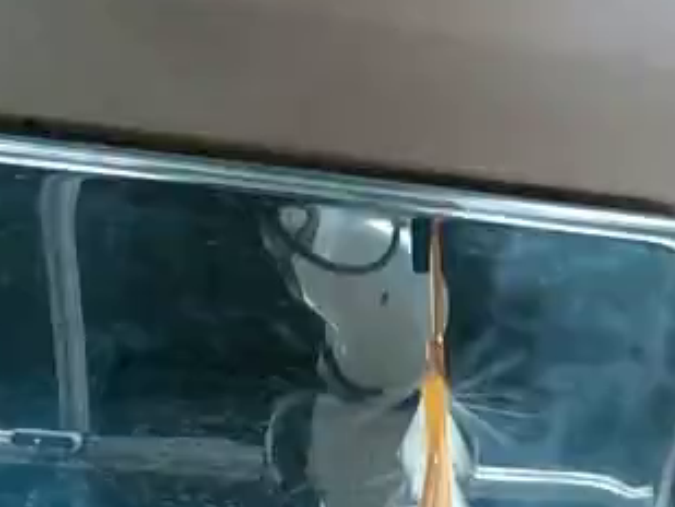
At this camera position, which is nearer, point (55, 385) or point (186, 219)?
point (186, 219)

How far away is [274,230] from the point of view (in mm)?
237

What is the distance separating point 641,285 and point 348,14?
0.108 metres

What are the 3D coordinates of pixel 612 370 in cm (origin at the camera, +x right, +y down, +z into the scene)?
(8.0, 3.4, 23.8)

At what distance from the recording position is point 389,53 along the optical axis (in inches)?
8.60

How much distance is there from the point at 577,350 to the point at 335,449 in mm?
79

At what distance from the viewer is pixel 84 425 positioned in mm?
266

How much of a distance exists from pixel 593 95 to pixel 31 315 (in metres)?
0.168

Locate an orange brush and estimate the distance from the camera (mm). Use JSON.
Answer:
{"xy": [431, 401], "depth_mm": 199}

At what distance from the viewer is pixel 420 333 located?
242 millimetres

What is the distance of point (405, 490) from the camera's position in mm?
261

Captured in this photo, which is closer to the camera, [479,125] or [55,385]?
[479,125]

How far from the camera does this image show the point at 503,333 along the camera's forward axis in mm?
239

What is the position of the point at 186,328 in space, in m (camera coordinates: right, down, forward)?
(-0.042, 0.022, 0.251)

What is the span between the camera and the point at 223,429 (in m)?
0.261

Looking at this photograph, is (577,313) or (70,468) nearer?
(577,313)

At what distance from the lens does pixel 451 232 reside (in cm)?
23.1
